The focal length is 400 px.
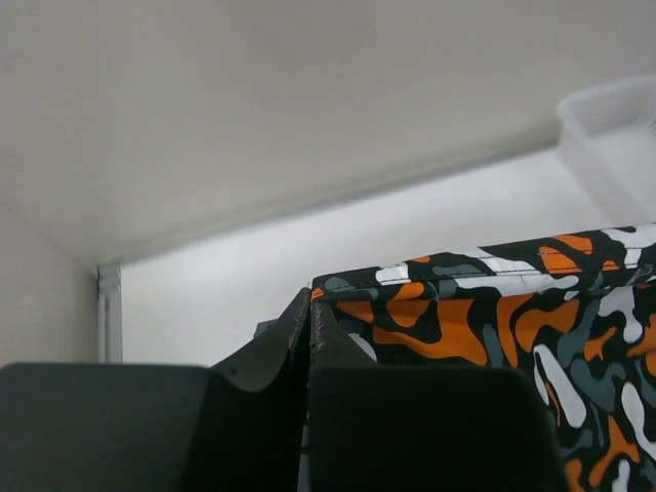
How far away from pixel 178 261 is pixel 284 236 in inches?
7.81

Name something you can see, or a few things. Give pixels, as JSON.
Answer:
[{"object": "printed fabric", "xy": [492, 317]}]

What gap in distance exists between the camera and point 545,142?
0.815 m

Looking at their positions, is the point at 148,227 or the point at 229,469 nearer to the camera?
the point at 229,469

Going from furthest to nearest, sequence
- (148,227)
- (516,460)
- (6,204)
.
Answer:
(148,227), (6,204), (516,460)

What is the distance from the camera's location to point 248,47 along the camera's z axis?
1.588ft

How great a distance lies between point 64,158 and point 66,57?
0.153m

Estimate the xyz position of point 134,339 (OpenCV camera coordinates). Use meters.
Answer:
(-0.322, 0.150, 0.666)

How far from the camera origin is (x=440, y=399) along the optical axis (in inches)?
1.28

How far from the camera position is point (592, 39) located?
64.5 cm

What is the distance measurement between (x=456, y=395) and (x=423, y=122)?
28.03 inches

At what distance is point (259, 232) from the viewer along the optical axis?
2.478ft

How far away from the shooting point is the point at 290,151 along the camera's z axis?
2.135ft

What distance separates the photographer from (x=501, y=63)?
626mm

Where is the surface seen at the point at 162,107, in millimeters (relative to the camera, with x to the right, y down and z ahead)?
(-214, -184, 517)

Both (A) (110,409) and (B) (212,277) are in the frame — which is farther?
(B) (212,277)

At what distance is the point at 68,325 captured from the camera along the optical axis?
0.649m

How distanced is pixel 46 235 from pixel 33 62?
0.314 metres
